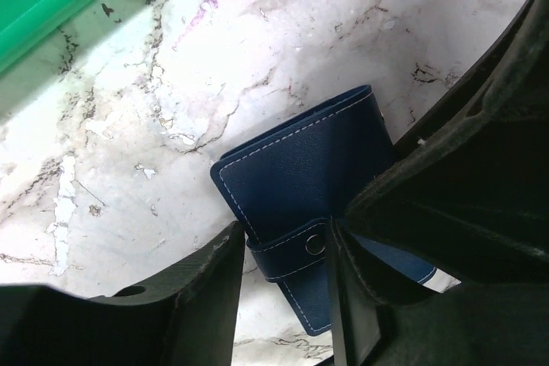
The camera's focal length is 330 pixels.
Query: The card holder at (289, 178) — how far ahead of the fingertips along the approach axis?
Result: approx. 0.010 metres
